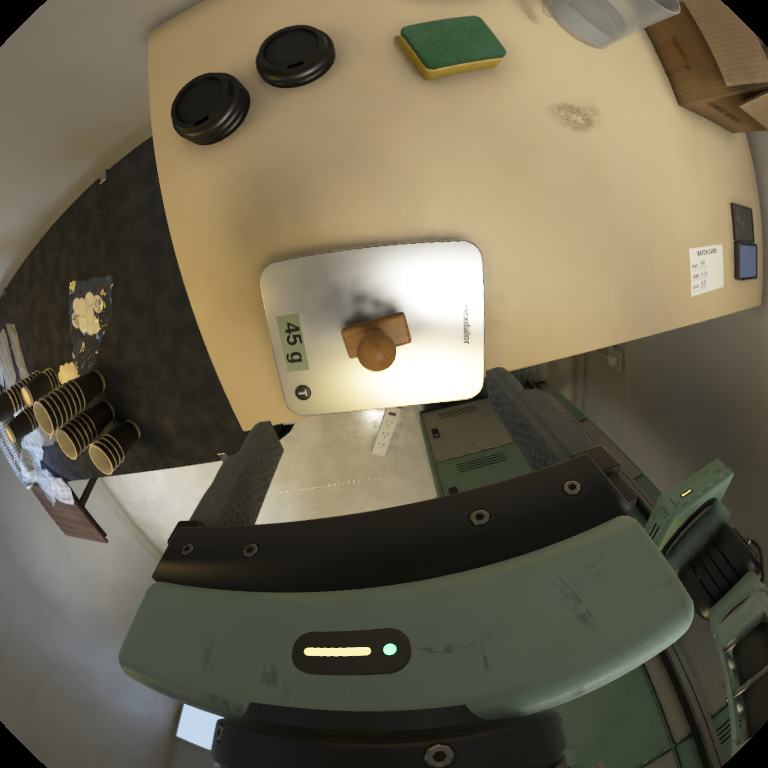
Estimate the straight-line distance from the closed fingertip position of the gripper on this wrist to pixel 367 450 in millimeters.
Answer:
1351

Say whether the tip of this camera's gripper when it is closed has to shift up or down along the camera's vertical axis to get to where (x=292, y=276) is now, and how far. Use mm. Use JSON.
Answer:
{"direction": "up", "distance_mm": 117}

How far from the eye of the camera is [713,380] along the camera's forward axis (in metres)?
0.494

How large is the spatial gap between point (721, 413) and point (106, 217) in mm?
1568

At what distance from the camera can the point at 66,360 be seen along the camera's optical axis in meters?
0.508

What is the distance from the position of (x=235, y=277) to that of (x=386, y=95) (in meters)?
0.249

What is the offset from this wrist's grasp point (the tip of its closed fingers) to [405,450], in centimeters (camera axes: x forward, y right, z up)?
(131.9, 10.7, -30.9)

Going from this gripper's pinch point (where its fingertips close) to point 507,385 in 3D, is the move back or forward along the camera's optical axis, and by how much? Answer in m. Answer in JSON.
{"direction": "back", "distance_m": 0.027}

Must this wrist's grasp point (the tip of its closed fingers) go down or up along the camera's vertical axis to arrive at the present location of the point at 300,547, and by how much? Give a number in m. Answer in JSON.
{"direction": "down", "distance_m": 0.020}

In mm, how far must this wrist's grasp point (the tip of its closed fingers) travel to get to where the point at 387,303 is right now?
163

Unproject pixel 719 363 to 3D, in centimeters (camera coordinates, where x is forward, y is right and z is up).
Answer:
(46.4, 89.1, 5.4)

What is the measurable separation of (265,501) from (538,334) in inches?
67.61

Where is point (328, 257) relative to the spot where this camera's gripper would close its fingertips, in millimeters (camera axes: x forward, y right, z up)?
(115, -49, 132)

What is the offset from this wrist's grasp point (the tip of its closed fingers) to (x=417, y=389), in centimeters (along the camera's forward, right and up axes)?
(17.2, 3.8, 0.9)

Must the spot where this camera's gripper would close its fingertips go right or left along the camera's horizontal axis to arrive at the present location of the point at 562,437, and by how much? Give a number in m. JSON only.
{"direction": "right", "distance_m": 0.058}

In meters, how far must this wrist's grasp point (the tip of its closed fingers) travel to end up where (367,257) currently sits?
0.176

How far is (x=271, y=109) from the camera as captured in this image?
212mm

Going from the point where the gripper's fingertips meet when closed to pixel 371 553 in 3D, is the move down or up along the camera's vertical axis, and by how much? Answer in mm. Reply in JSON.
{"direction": "down", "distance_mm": 18}

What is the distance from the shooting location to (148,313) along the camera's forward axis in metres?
0.484

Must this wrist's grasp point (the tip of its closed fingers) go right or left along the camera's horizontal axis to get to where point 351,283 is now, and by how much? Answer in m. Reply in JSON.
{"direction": "left", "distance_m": 0.028}
